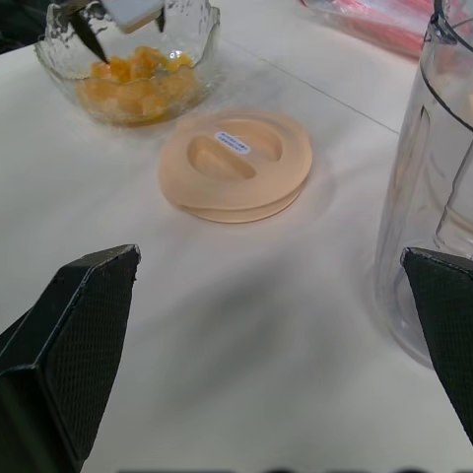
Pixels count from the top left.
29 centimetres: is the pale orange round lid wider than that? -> No.
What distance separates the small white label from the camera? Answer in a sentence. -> That's 32.9 centimetres.
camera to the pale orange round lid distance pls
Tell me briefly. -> Estimated at 32.0 centimetres.
